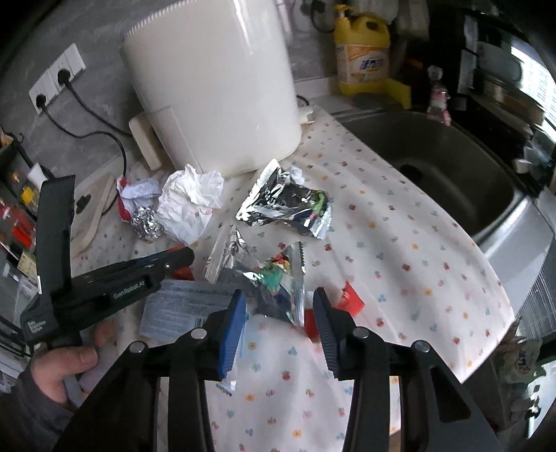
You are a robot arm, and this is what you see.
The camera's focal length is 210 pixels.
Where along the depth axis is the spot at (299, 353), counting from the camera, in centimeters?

Its depth is about 15.6 cm.

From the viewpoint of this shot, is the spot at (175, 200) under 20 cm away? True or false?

false

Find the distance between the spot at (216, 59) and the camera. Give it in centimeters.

Close to 15.4 cm.

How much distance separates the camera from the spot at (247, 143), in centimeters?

Looks like 25.0 cm.

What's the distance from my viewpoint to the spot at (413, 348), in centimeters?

Somewhere near 6.4 cm.

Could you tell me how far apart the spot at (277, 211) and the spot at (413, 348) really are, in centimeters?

Roughly 17.4 cm.

